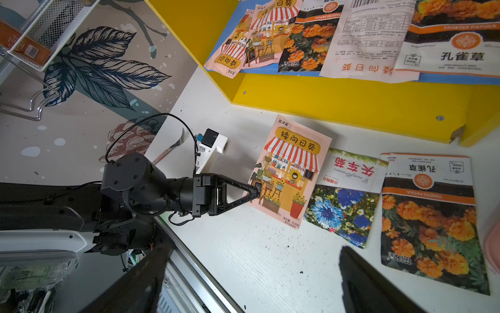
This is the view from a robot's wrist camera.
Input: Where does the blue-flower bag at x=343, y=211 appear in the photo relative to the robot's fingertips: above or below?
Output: above
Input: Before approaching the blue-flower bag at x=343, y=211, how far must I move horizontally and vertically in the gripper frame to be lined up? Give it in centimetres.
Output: 16.5 cm right, 13.9 cm down
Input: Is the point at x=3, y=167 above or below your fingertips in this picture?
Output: above
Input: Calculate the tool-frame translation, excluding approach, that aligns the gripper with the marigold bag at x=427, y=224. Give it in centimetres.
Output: 26.4 cm right, 11.8 cm down
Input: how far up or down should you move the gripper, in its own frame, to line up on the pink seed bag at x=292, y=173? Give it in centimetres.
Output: 9.1 cm down
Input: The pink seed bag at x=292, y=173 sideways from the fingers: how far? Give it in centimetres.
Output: 7.6 cm right
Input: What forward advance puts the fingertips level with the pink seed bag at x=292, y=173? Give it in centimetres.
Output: 22.0 cm
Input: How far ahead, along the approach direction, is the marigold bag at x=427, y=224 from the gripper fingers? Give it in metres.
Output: 0.132 m
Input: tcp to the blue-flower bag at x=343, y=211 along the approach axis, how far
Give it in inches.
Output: 7.1 in
